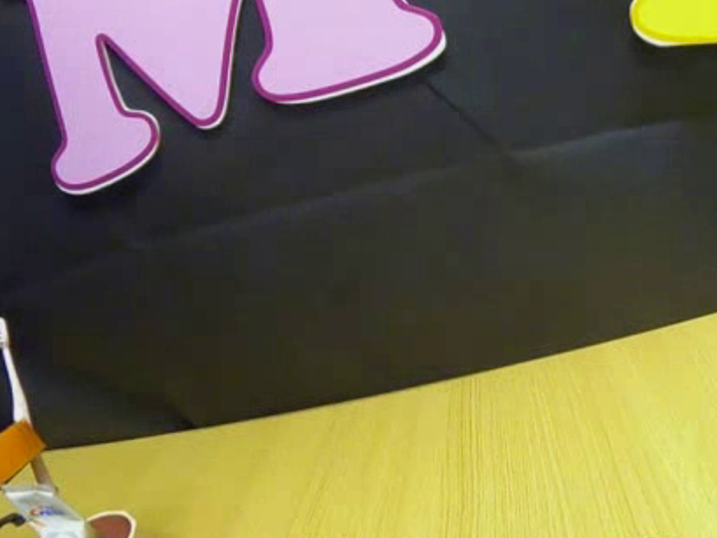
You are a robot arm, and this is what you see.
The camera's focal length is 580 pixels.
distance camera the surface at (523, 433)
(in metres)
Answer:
The surface at (523, 433) is at a depth of 0.426 m.
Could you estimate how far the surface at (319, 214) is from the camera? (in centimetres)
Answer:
The surface at (319, 214) sits 49.0 cm from the camera.
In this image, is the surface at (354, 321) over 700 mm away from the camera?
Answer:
No.
